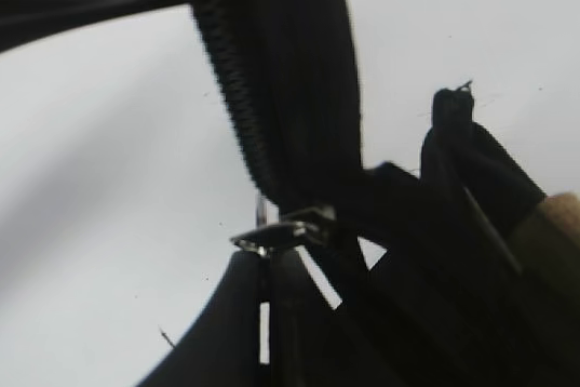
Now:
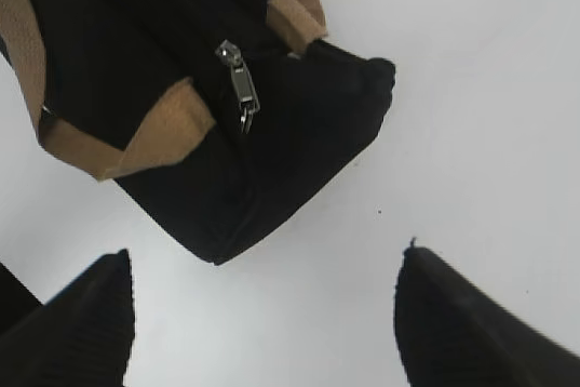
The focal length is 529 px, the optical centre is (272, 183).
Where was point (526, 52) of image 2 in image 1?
out of view
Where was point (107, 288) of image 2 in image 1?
on the gripper
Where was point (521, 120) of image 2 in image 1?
out of view
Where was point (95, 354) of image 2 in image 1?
on the gripper
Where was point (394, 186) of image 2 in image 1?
out of view
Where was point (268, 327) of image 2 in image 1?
out of view
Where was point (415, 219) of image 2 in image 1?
out of view
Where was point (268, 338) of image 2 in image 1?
out of view
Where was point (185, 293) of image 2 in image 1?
out of view
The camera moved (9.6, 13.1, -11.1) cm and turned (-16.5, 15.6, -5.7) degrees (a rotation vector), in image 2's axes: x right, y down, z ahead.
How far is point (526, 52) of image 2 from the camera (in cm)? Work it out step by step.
Match in image 1: out of view, so can't triangulate
Depth by eye ~ 40.5 cm
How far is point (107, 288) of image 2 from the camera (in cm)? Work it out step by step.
Match in image 1: it moves with the camera, so can't triangulate
Depth by eye ~ 10.1 cm
